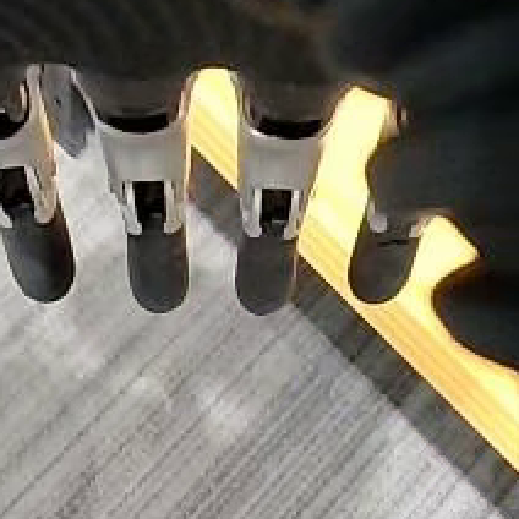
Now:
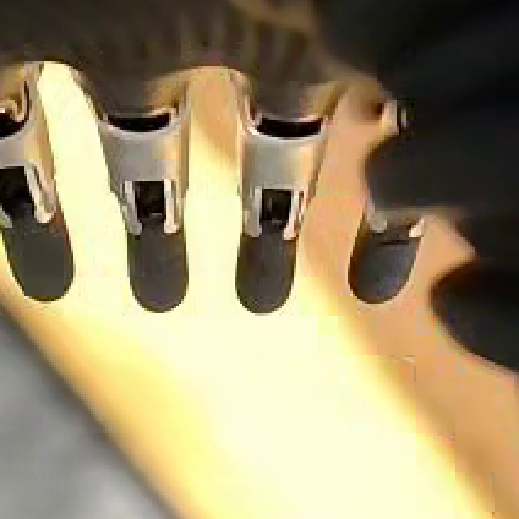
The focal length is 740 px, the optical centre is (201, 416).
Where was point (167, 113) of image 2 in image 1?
on the gripper
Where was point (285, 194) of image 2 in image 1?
on the gripper
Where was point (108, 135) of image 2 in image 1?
on the gripper
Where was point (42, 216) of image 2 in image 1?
on the gripper
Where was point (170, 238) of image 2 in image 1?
on the gripper
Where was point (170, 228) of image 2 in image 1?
on the gripper
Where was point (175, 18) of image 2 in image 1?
on the gripper
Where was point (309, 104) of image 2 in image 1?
on the gripper
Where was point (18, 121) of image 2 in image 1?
on the gripper
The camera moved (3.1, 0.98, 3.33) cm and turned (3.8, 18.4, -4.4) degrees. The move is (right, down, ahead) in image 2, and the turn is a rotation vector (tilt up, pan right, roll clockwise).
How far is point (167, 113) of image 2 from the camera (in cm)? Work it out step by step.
Same point in image 1: it moves with the camera, so can't triangulate
Estimated depth: about 12.0 cm
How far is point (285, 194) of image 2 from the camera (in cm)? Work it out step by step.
Same point in image 1: it moves with the camera, so can't triangulate
Estimated depth: about 13.6 cm
